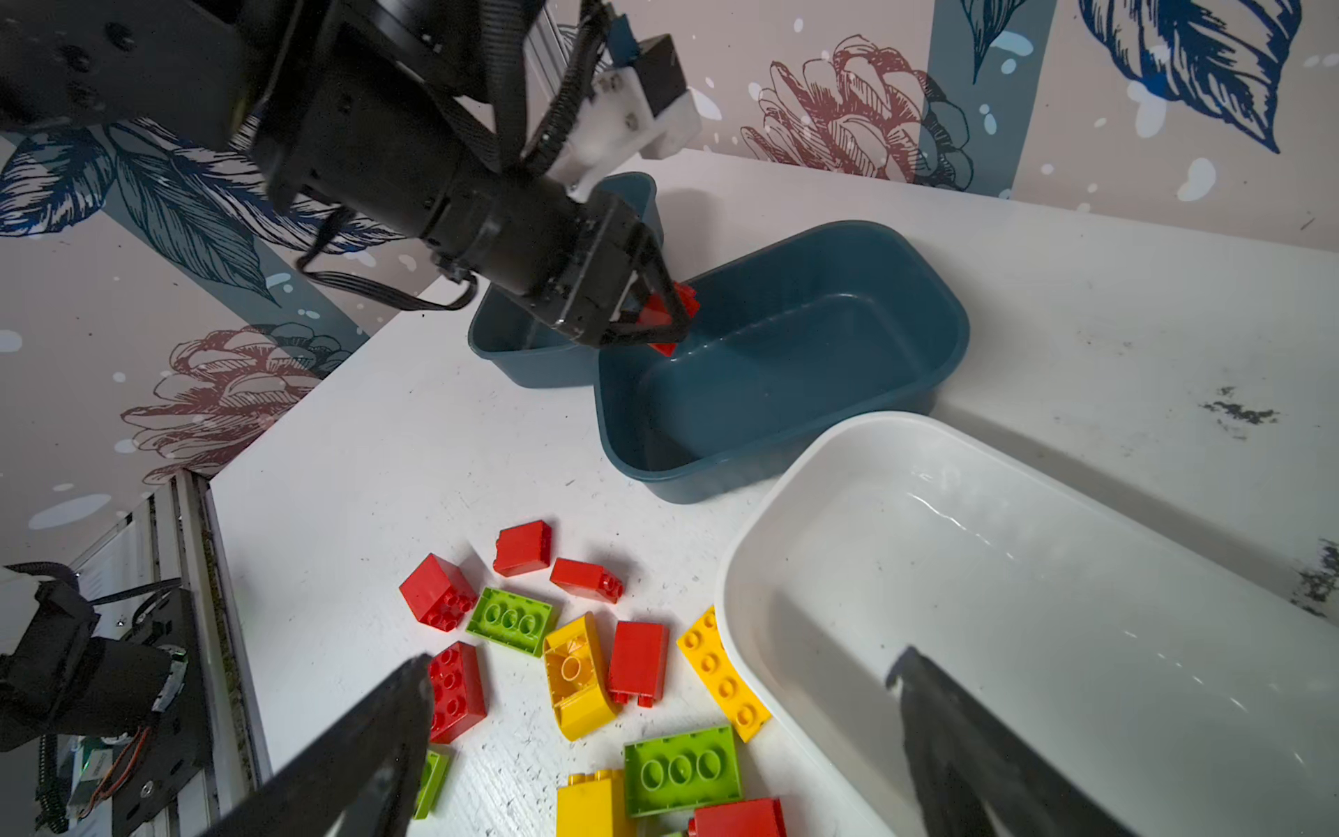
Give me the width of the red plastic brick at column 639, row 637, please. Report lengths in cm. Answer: 3.4
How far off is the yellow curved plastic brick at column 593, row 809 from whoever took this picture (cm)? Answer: 23.9
